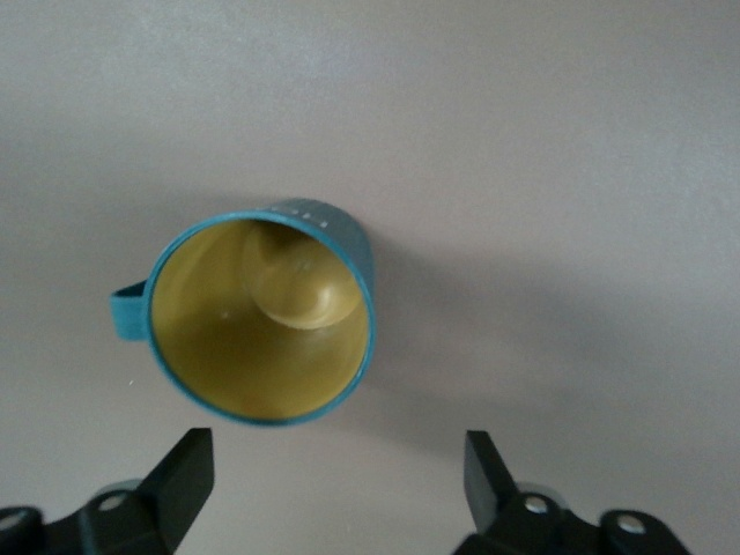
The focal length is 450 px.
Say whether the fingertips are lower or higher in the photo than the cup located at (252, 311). The fingertips are lower in the photo.
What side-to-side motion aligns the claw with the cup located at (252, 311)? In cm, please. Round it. It's 6 cm to the left.
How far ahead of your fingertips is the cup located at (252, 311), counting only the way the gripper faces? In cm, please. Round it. Approximately 9 cm.
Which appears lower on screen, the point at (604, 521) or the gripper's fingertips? In the photo, the point at (604, 521) appears lower than the gripper's fingertips.
